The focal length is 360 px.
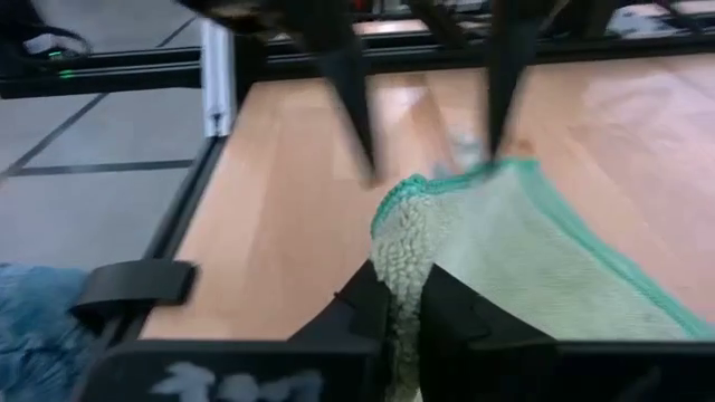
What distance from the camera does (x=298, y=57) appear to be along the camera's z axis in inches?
15.50

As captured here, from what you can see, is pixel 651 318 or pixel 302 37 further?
pixel 651 318

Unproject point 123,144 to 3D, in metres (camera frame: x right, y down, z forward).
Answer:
(-1.227, -0.306, 1.880)

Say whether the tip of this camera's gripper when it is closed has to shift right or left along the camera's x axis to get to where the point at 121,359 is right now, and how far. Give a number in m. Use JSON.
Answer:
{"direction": "left", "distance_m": 0.034}

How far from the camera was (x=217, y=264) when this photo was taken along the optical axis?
0.20 metres

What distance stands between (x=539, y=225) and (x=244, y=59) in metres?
0.32

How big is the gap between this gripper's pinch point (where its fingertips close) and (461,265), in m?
0.10

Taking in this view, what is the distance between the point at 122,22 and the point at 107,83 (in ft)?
12.08

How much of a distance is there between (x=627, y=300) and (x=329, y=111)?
10.30 inches

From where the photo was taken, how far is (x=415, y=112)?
32.5 cm

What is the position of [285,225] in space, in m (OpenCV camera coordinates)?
(-0.045, 0.014, 0.226)

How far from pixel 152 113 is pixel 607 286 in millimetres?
2440

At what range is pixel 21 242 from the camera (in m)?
1.39

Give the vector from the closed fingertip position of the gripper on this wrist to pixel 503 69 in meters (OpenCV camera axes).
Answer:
(0.041, -0.066, 0.019)

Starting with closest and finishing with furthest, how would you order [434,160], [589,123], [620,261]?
[620,261], [434,160], [589,123]

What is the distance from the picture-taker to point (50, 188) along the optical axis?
5.388ft

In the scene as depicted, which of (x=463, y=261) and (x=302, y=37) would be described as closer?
(x=302, y=37)

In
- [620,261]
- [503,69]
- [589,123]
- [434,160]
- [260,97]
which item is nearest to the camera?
[503,69]

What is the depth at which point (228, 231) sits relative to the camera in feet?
0.73

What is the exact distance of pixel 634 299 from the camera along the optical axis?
0.572ft

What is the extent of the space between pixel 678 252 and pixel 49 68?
0.57 meters

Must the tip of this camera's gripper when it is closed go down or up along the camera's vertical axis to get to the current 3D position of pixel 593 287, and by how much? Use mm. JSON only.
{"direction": "down", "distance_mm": 24}

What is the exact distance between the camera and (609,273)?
0.612 ft

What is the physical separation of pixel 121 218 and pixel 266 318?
1569 mm

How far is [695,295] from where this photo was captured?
174mm

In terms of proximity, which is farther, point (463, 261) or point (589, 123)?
point (589, 123)

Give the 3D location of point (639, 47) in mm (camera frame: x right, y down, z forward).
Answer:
(300, -166, 382)
